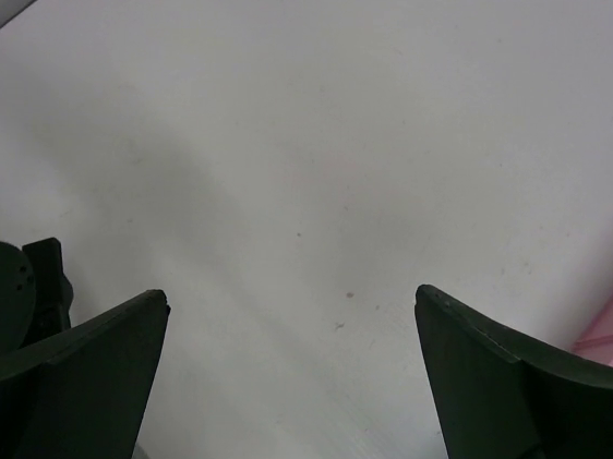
### Need depth of the surface at (86,67) from the camera. In metres, please.
0.484

### Could you work out the distance between the surface at (574,75) and the surface at (86,284), in metres?
0.496

### Can you tell if the surface at (86,284) is more than 0.2 meters away from the camera? Answer yes or no.
Yes.

